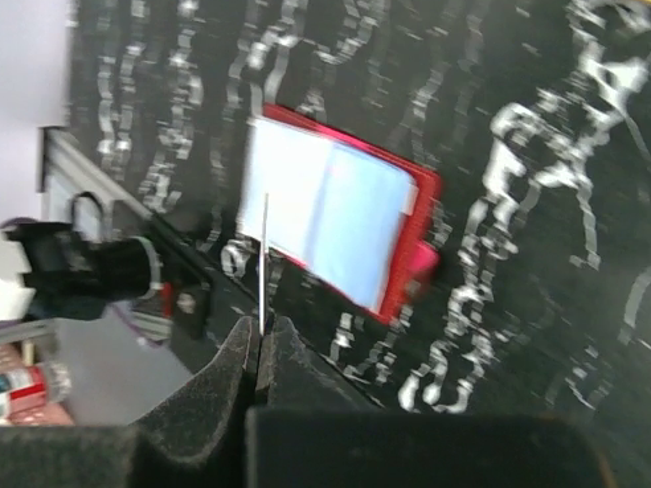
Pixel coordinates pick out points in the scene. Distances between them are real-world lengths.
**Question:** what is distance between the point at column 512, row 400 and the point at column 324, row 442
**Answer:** 0.323 metres.

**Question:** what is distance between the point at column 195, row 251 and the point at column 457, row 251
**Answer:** 0.284 metres.

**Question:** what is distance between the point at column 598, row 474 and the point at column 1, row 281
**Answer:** 0.498 metres.

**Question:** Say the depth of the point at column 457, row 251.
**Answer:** 0.341 metres.

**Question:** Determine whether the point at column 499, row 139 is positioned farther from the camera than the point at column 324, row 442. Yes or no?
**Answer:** Yes.

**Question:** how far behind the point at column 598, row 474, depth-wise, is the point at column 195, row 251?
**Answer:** 0.509 metres.

